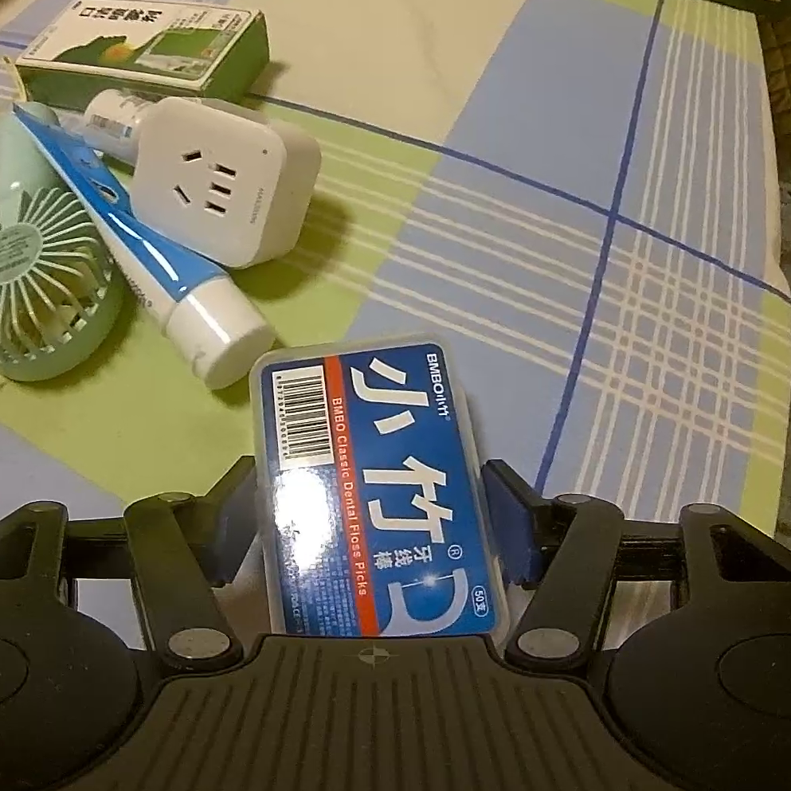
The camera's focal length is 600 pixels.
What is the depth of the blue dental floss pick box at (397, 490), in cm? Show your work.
Actual size ~ 4.8 cm
Opposite edges: (259, 504), (480, 483)
Size in pixels = sqrt((480 - 259)**2 + (504 - 483)**2) = 222 px
Depth = focal length * actual size / size in pixels = 600 * 4.8 / 222 = 13.0 cm
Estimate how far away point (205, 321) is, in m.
0.17
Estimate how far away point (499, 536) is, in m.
0.12
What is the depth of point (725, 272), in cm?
21.6
